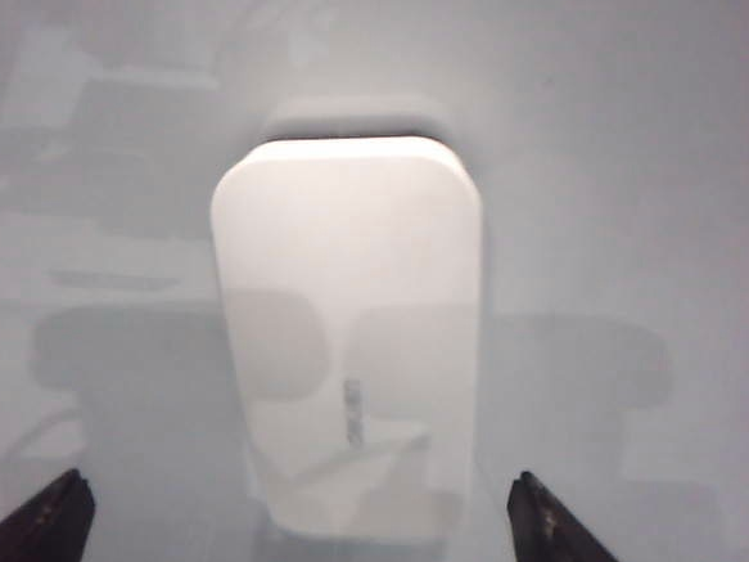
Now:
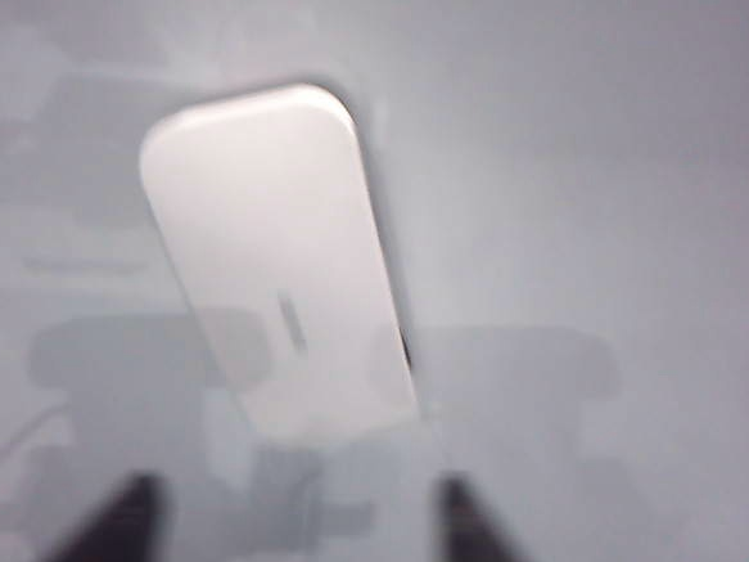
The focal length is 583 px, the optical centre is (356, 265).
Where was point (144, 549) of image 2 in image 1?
on the gripper
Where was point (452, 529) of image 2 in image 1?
on the gripper
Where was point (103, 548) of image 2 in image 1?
on the gripper
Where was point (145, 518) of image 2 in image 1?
on the gripper
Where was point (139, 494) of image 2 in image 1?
on the gripper
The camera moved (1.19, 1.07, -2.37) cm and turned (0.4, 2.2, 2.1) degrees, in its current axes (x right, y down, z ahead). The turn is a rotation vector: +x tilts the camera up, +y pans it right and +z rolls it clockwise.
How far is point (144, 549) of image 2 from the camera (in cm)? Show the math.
Match in image 1: it moves with the camera, so can't triangulate
Estimated depth ~ 9.0 cm
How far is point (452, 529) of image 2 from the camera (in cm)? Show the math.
Match in image 1: it moves with the camera, so can't triangulate
Estimated depth ~ 8.9 cm
